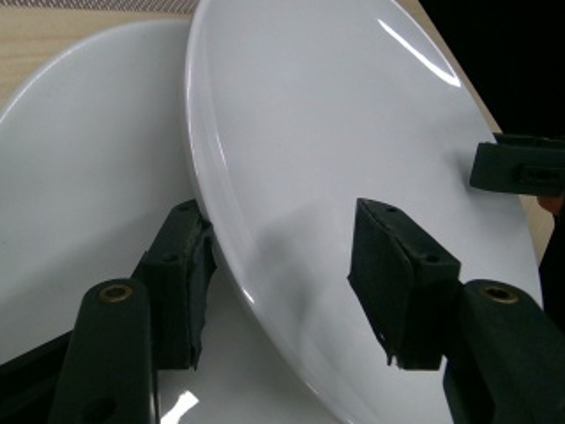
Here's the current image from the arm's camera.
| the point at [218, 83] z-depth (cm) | 10 |
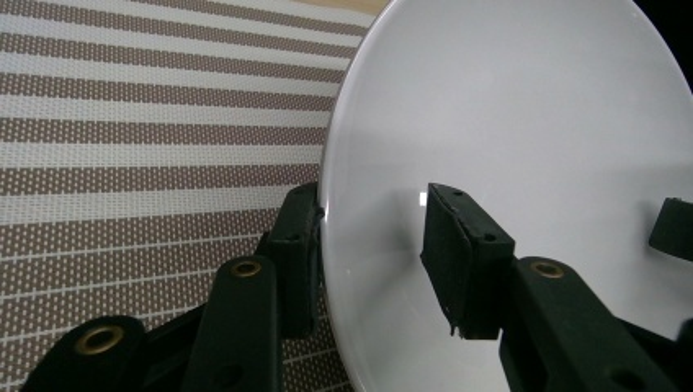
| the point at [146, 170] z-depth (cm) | 14 |
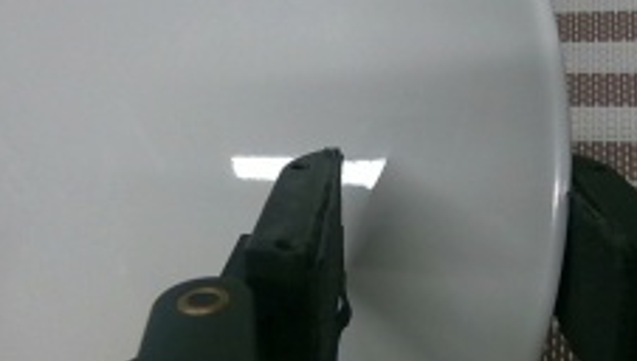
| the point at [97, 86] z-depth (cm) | 15 |
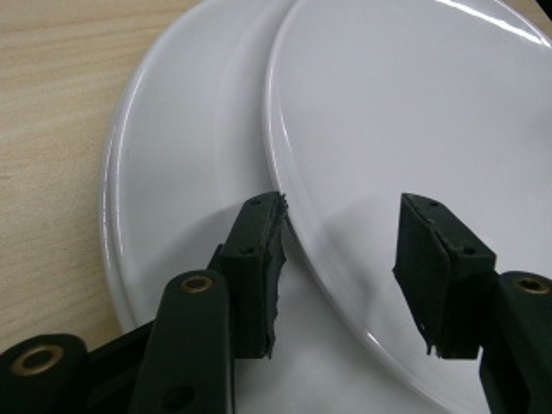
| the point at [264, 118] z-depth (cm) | 11 |
